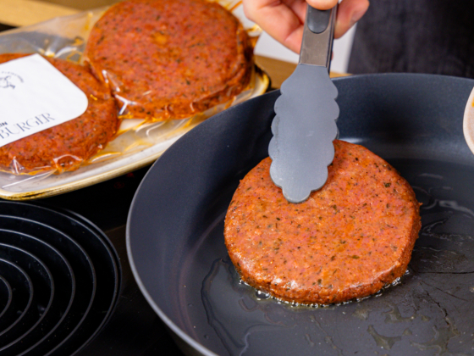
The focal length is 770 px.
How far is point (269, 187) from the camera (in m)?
0.429
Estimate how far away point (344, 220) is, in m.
0.415
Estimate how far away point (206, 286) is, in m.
0.401
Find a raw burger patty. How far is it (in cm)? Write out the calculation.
Location: (325, 230)
Edge pixels: (228, 249), (418, 212)
Size in the image = √((418 − 228)² + (249 − 212)²) = 194 px
Real size ≈ 10.3 cm
Distance = focal length × real size / size in the image = 770 × 10.3 / 194 = 40.9 cm
